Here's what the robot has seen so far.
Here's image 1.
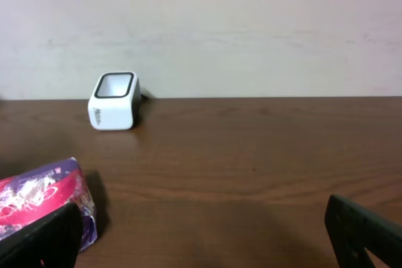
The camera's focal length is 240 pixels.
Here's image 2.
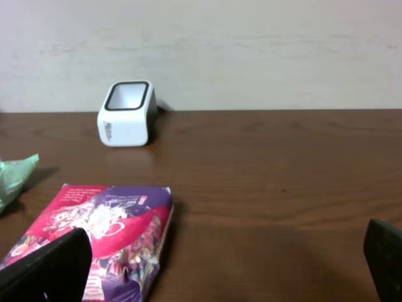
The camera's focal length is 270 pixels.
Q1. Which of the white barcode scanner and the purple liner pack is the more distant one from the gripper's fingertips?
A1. the white barcode scanner

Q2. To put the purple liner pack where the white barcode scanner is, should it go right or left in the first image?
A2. right

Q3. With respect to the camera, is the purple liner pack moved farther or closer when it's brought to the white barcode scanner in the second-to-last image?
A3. farther

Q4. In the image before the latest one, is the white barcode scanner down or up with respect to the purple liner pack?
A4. up

